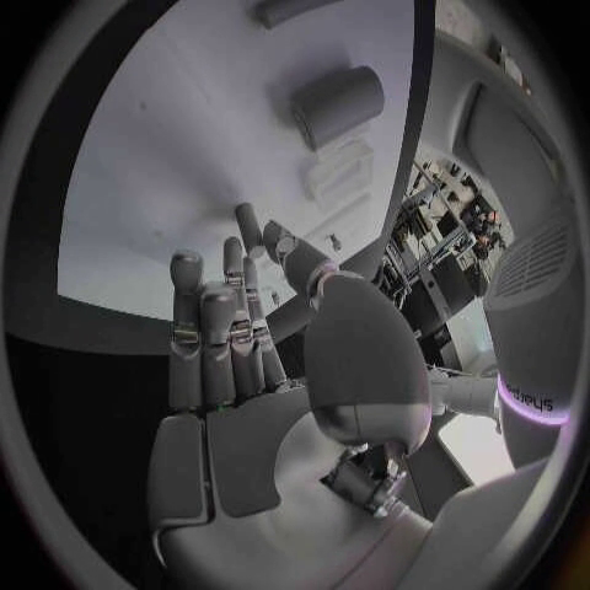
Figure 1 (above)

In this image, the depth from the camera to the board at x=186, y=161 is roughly 8.8 cm.
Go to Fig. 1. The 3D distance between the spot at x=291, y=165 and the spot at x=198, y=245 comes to 11.1 cm.
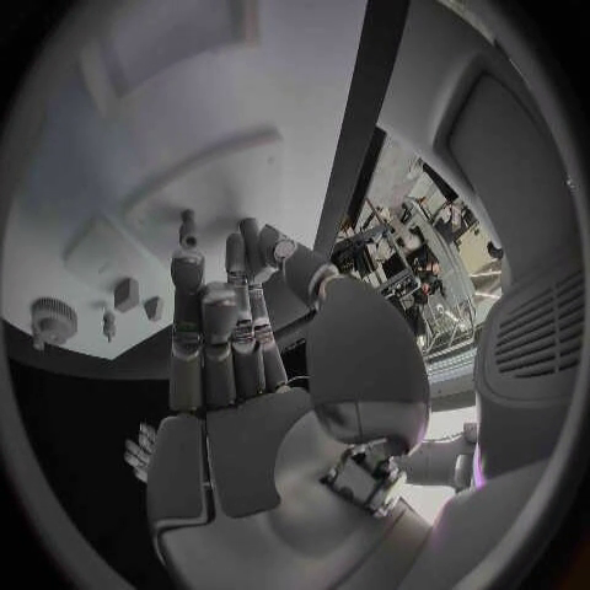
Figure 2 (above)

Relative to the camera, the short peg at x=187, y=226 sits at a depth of 8.8 cm.
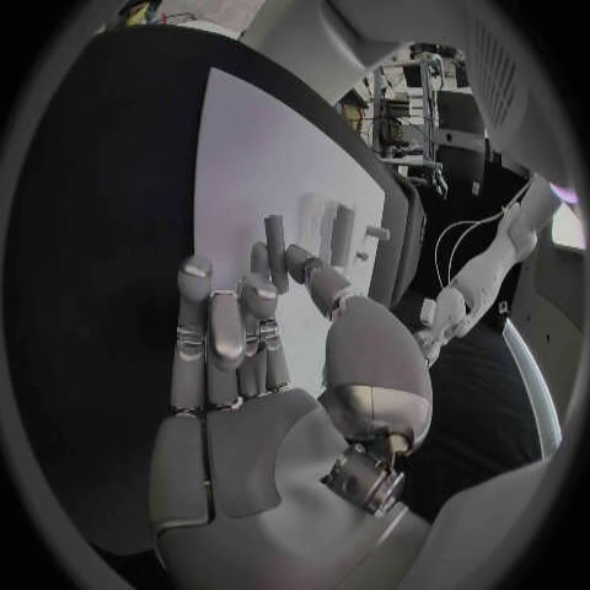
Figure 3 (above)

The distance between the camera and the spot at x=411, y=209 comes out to 79.6 cm.
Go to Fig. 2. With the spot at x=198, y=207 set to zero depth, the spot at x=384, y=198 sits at 165.1 cm.
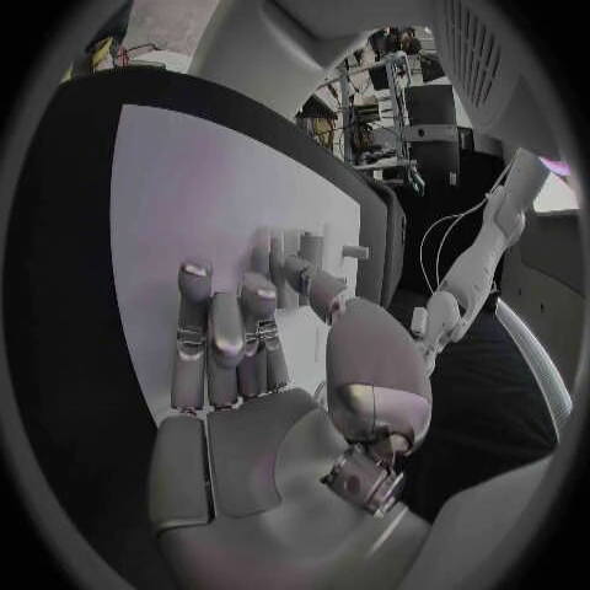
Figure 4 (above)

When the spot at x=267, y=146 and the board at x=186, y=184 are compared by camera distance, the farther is the spot at x=267, y=146.
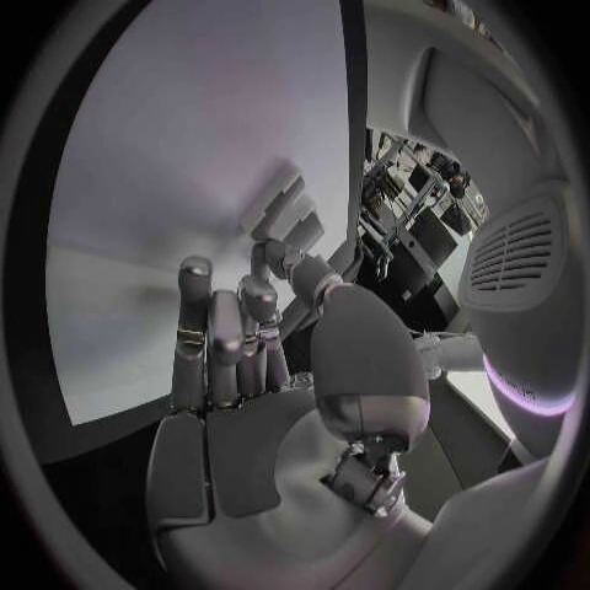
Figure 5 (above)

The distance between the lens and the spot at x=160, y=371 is 16.5 cm.
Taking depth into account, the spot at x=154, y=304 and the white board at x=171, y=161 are 8.8 cm apart.
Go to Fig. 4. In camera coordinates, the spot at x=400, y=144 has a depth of 74.8 cm.
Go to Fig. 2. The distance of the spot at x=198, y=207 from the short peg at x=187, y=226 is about 1.9 cm.
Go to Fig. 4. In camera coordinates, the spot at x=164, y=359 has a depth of 9.3 cm.
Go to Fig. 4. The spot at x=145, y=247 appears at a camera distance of 7.7 cm.
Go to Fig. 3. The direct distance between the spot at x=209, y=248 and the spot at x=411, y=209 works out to 110.8 cm.
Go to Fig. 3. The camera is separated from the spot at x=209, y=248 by 11.6 cm.
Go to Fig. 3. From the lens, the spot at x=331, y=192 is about 19.2 cm away.
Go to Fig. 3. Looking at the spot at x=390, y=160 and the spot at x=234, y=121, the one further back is the spot at x=390, y=160.
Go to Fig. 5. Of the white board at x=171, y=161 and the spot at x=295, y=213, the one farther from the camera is the spot at x=295, y=213.
